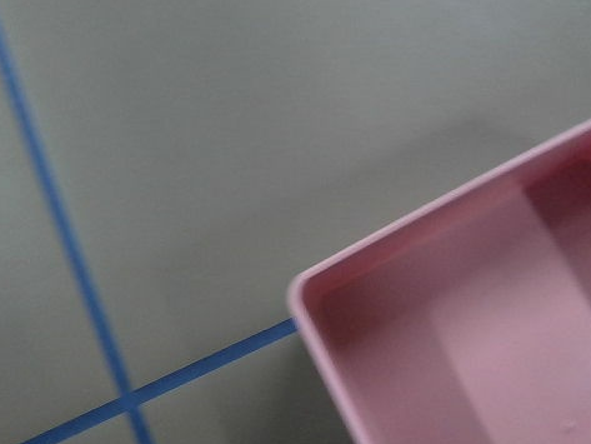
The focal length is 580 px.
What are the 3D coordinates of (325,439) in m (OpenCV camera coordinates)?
(0.019, 0.140, 0.371)

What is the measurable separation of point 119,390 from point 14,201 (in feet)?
0.483

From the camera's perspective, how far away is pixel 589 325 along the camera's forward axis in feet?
1.214

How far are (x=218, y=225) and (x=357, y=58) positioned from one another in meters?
0.155

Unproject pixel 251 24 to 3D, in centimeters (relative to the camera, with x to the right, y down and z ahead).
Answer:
(-3.1, -14.2, 42.2)

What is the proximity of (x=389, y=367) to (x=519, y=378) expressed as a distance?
85mm

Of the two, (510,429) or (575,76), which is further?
(575,76)

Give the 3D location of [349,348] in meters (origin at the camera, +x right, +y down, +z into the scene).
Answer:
(0.035, 0.083, 0.378)

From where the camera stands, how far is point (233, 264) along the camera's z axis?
39.4 cm

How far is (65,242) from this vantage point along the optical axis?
15.78 inches

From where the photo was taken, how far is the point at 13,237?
0.403 meters

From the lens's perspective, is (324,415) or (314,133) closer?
(324,415)

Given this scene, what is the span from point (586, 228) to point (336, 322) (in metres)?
0.178

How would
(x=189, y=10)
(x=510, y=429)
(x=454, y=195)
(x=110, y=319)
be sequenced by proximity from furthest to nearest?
(x=189, y=10) > (x=110, y=319) > (x=510, y=429) > (x=454, y=195)

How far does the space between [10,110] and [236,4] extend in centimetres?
17.5

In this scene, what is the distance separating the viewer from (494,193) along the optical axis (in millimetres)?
371

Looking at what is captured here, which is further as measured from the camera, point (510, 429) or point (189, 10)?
point (189, 10)

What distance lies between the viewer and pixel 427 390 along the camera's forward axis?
37.1cm

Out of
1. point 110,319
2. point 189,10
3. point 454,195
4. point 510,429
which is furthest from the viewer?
point 189,10

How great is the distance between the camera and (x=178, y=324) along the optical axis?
1.274ft

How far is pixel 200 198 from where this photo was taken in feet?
1.320

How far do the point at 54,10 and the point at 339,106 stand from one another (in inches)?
8.52

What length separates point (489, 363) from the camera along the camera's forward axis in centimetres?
37.2
